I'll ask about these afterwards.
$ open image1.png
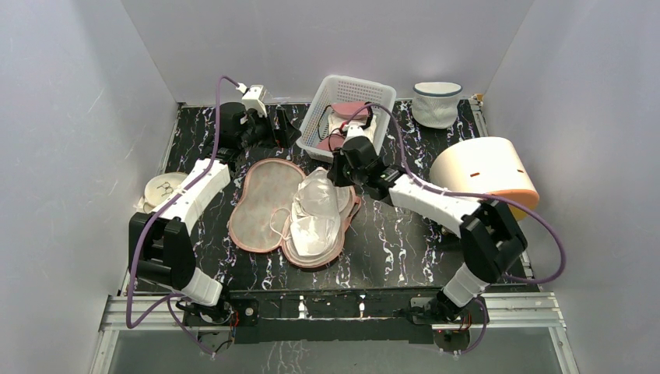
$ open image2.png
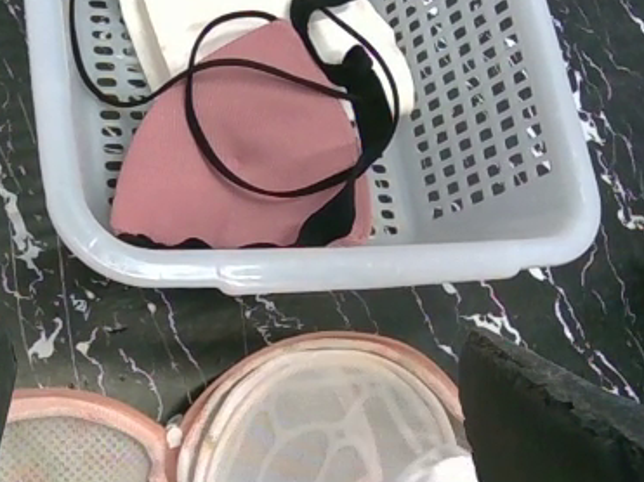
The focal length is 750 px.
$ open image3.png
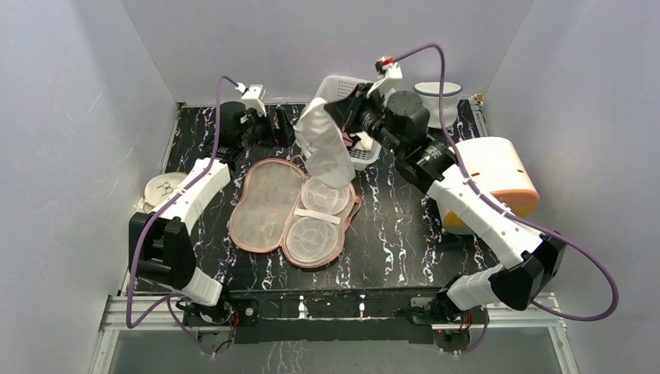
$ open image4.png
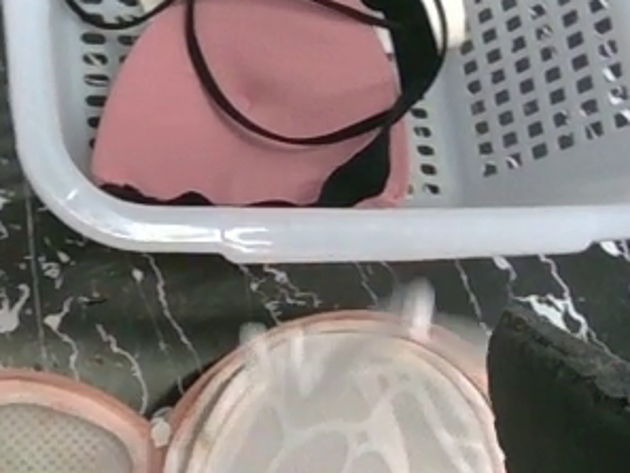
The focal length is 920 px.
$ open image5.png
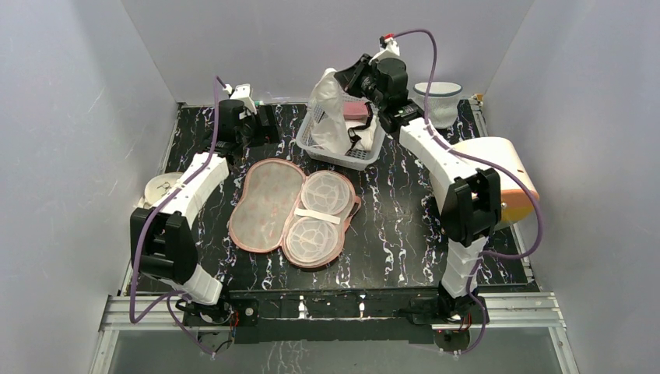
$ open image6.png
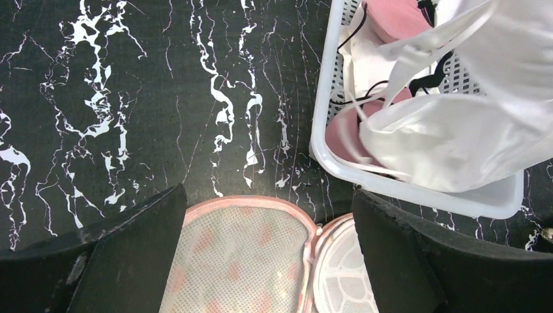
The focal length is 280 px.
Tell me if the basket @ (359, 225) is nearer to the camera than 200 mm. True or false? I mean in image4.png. false
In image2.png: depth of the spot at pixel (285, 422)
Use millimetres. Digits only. 360
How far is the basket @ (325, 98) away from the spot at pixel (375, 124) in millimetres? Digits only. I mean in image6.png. 53
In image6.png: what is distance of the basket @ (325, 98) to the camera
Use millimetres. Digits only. 268
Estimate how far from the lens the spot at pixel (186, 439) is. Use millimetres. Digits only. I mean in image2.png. 327
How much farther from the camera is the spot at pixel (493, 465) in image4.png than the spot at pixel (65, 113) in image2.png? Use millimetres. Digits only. 135
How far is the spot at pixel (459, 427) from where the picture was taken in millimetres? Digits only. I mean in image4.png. 393
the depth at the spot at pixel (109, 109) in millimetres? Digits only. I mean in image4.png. 352
